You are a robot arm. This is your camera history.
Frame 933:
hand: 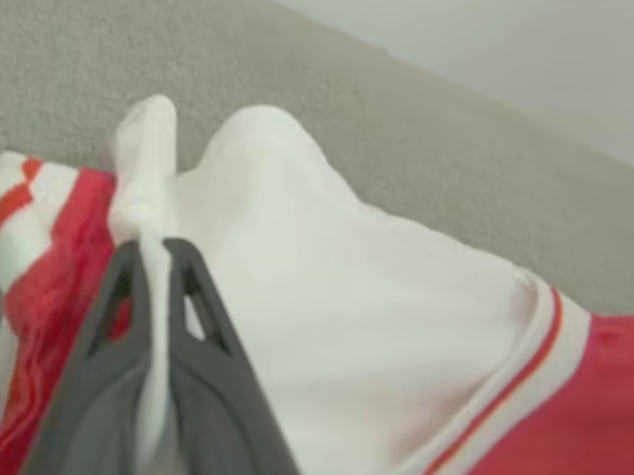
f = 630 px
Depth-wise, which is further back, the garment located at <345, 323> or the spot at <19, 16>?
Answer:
The spot at <19, 16>
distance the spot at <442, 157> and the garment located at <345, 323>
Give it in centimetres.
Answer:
18 centimeters
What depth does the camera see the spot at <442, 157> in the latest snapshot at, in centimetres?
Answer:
30 centimeters
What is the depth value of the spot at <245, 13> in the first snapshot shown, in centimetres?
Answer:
29 centimeters
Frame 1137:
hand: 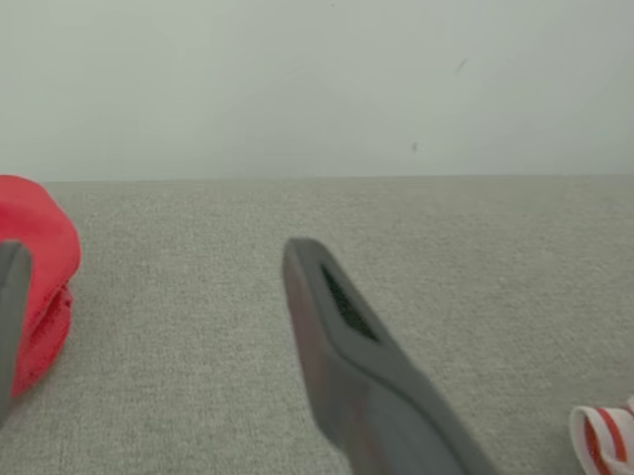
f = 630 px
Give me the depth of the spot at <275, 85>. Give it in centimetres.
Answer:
66 centimeters
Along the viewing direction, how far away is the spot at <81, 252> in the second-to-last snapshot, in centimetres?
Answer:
11 centimeters
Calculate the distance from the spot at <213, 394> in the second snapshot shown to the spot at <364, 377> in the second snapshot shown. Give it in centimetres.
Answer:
18 centimeters
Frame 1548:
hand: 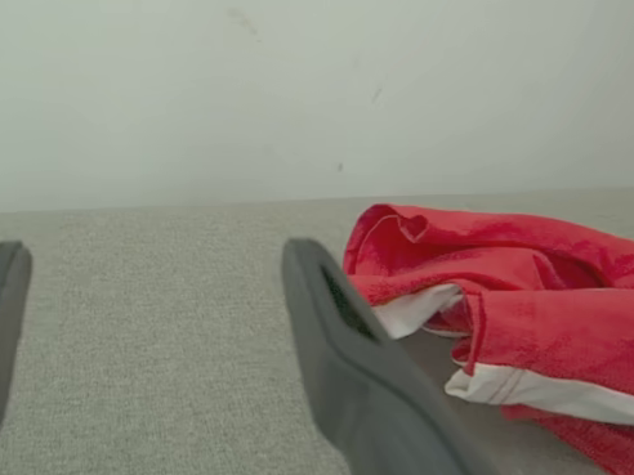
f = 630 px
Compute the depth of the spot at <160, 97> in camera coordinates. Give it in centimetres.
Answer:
66 centimeters
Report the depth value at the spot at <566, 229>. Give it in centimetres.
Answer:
34 centimeters
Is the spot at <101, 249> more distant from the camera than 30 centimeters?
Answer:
Yes
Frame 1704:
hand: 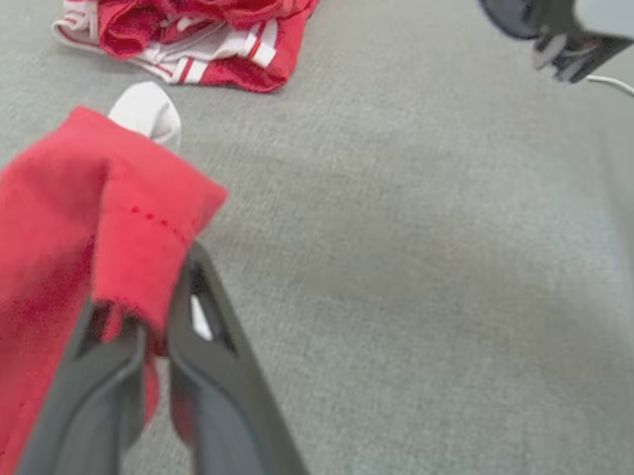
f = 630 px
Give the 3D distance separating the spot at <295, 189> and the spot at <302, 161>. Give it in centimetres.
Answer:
2 centimeters
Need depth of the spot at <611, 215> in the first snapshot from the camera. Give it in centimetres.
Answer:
39 centimeters
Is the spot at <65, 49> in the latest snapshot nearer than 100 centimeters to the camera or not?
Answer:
Yes
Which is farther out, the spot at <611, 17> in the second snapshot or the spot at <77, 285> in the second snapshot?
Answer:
The spot at <611, 17> in the second snapshot
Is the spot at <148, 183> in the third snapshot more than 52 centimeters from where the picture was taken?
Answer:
Yes
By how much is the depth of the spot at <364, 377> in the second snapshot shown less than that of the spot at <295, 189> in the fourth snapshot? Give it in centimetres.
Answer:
24 centimeters
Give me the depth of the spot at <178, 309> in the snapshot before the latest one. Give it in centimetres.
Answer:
34 centimeters
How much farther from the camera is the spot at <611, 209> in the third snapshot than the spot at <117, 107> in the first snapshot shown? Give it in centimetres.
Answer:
35 centimeters
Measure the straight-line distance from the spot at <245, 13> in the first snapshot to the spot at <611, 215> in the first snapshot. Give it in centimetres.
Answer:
23 centimeters
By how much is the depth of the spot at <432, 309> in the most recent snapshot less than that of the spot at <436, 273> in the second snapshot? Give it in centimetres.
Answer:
7 centimeters
